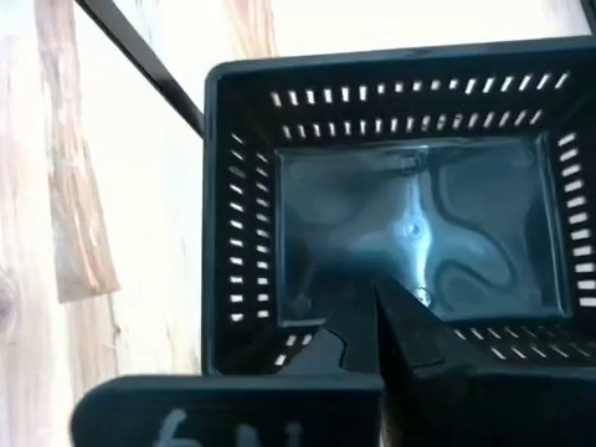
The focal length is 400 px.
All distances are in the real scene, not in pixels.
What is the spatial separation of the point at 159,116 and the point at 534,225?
231 mm

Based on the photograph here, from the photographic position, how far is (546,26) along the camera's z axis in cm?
23.9

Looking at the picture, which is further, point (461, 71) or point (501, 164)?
point (501, 164)

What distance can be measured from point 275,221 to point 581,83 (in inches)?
5.55

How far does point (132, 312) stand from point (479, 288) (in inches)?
7.77

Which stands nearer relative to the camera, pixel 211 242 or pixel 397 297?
pixel 397 297

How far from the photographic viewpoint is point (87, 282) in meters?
0.256

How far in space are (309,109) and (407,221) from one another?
0.067m

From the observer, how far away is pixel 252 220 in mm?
170

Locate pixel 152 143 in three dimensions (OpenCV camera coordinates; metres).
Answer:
(-0.094, -0.052, 0.267)

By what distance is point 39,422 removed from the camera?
0.800 feet

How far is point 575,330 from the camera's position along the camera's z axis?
0.508ft

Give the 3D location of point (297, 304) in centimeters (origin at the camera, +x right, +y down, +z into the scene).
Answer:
(0.0, 3.7, 18.2)

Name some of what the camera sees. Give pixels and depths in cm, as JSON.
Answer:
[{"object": "black basket", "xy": [421, 204], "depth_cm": 18.5}]

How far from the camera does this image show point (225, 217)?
0.151 meters

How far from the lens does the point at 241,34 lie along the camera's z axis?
0.893ft

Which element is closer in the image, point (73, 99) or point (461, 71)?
point (461, 71)

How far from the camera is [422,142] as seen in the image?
0.629 feet
